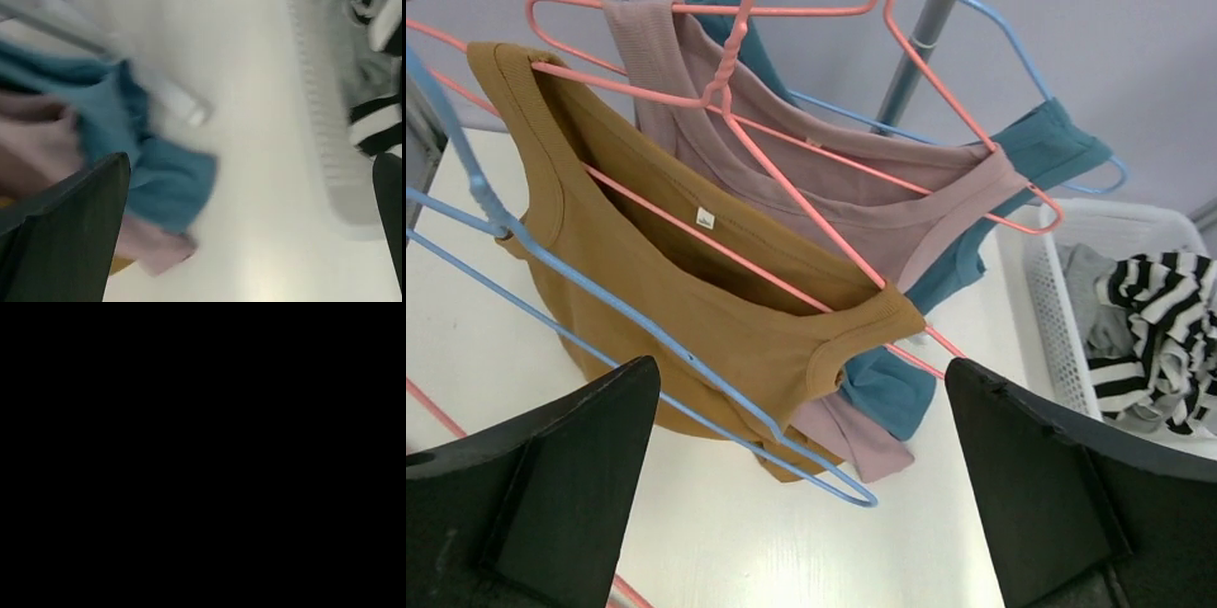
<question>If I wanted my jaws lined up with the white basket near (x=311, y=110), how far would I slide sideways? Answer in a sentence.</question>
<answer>The left-right offset of the white basket near (x=311, y=110) with respect to the end effector is 58 millimetres to the right.</answer>
